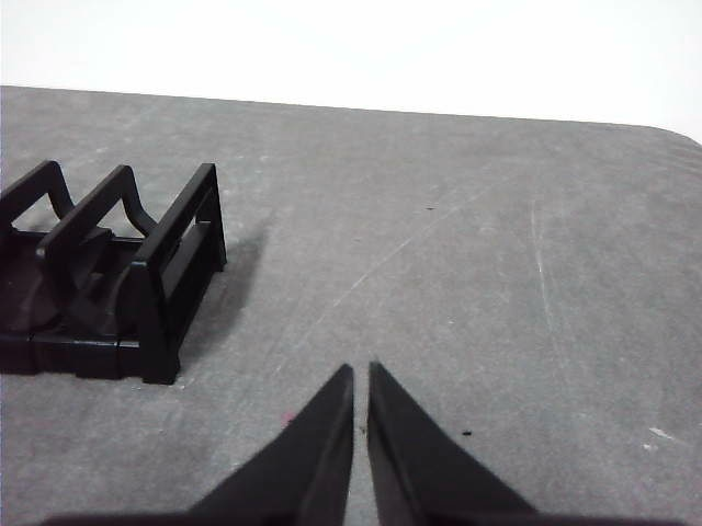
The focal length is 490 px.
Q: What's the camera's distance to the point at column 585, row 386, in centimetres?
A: Somewhere near 28.5 cm.
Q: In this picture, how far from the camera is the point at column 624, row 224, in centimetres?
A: 45.6 cm.
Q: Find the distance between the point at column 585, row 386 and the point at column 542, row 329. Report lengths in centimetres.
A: It's about 4.9 cm.
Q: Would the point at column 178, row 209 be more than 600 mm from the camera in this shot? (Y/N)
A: N
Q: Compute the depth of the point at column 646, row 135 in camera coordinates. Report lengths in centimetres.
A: Around 67.8 cm.
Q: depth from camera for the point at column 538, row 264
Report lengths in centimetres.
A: The point at column 538, row 264 sits about 39.0 cm away.
